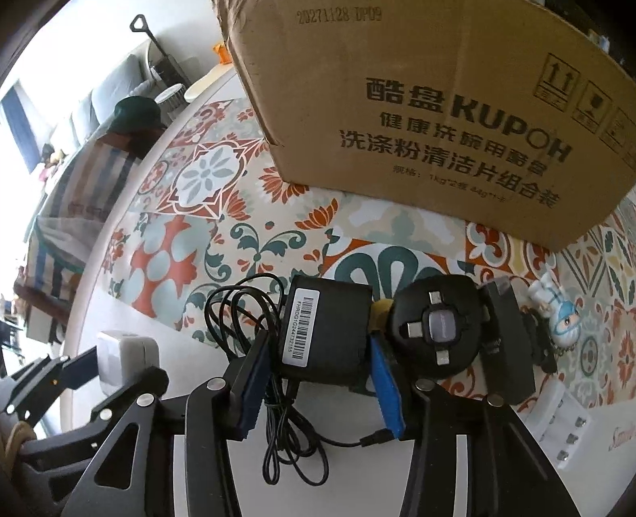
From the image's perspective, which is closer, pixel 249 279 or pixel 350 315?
pixel 350 315

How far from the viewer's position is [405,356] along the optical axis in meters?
0.108

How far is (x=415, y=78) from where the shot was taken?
7.7 centimetres

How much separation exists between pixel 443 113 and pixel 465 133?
0.59 inches

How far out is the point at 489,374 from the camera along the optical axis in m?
0.105

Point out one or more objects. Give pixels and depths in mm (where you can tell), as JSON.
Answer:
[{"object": "small figurine", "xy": [563, 316]}, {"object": "black block", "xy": [506, 340], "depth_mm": 95}, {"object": "round black travel plug", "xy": [434, 324], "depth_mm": 107}, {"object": "white battery charger", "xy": [567, 425]}, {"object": "large cardboard box", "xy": [438, 98], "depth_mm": 81}, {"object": "black power adapter", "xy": [325, 328], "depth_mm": 110}]

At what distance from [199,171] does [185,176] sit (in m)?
0.018

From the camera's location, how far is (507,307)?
0.336 ft

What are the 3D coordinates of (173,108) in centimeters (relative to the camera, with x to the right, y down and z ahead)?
(-79.3, -84.2, 102.0)

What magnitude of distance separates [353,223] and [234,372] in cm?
12.0

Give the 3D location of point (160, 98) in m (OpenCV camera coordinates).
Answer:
(-0.851, -0.887, 0.941)

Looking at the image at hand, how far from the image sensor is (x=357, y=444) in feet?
0.358

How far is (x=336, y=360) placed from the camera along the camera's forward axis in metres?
0.103

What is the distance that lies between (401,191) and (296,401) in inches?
5.69

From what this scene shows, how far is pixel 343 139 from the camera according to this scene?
0.126m

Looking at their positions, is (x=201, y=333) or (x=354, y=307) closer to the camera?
(x=354, y=307)

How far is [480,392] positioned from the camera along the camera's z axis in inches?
4.27
